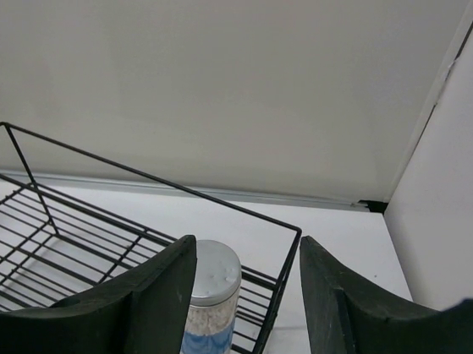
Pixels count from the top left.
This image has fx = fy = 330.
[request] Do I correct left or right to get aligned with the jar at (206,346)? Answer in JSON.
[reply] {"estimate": "left"}
